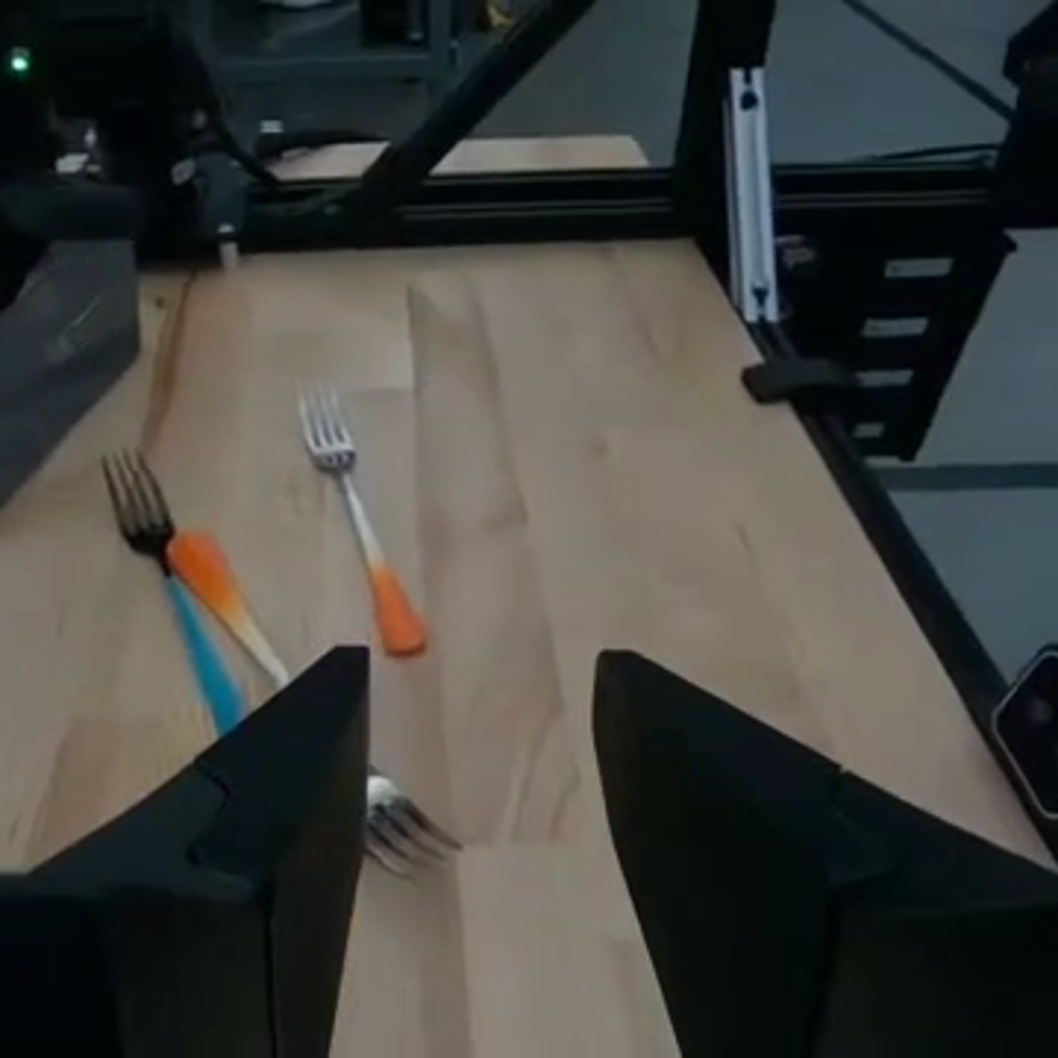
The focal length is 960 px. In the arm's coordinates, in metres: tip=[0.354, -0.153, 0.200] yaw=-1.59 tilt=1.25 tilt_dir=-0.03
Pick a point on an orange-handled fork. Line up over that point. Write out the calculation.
Orange-handled fork: pixel (324, 424)
Where the gripper would land: below the picture
Gap right in the picture ~ -0.054 m
Gap up in the picture ~ 0.344 m
Picture right, in the arm's axes = (cos(yaw), sin(yaw)) = (cos(-1.59), sin(-1.59)) = (-0.019, -1.000)
Picture up, in the arm's axes = (-sin(yaw), cos(yaw)) = (1.000, -0.019)
Move = gap right * picture right + gap up * picture up = -0.054 * (-0.019, -1.000) + 0.344 * (1.000, -0.019) = (0.345, 0.047) m
Target = tip + move = (0.354, -0.153) + (0.345, 0.047) = (0.699, -0.106) m
Length of the move = sqrt(0.345**2 + 0.047**2) = 0.348 m
Lined up already (within 0.02 m)? 0.348 >= 0.02, so no
